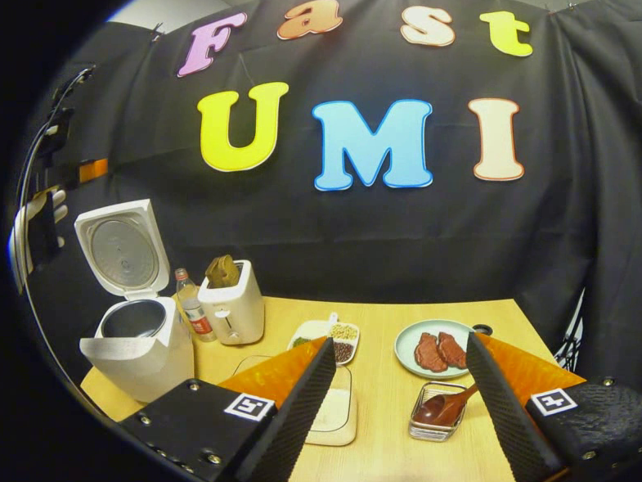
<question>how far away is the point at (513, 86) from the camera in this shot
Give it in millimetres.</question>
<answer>550 millimetres</answer>
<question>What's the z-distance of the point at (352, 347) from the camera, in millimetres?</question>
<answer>557 millimetres</answer>
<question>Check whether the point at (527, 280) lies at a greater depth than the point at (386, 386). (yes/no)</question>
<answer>yes</answer>
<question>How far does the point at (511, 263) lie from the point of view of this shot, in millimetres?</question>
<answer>691 millimetres</answer>
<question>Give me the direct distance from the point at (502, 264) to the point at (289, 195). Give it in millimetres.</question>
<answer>730 millimetres</answer>
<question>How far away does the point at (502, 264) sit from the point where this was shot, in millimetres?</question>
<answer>710 millimetres</answer>
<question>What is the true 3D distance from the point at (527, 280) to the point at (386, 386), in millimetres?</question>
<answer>630 millimetres</answer>
